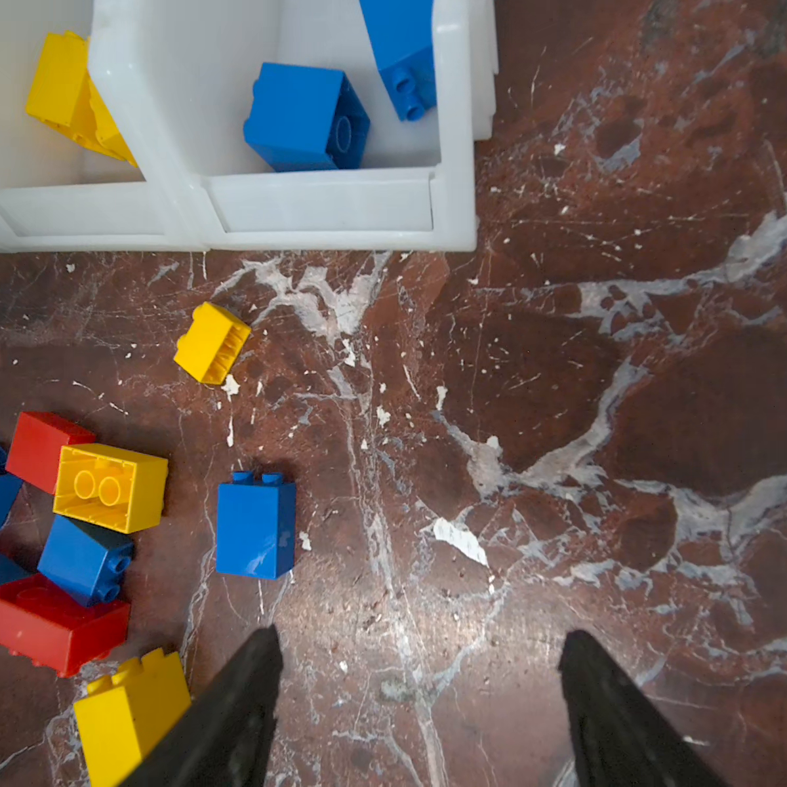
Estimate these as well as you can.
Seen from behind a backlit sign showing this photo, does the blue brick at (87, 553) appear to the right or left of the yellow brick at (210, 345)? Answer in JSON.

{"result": "right"}

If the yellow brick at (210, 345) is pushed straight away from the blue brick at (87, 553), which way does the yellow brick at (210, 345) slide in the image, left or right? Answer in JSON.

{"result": "right"}

